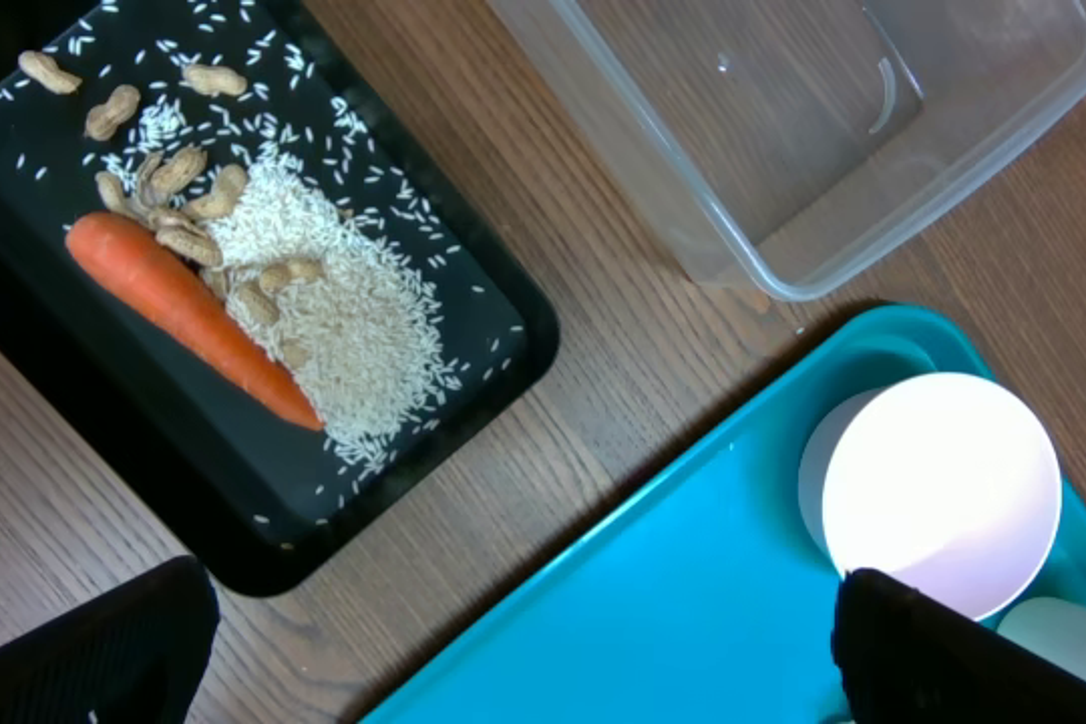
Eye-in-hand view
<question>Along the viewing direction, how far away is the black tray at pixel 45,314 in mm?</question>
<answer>298 millimetres</answer>
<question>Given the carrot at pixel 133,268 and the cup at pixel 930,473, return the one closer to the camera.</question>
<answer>the carrot</answer>
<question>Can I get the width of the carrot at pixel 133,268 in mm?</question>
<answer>25 millimetres</answer>
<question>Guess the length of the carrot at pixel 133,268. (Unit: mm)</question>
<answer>117 millimetres</answer>
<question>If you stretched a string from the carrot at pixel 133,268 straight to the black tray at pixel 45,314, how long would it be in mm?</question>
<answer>59 millimetres</answer>
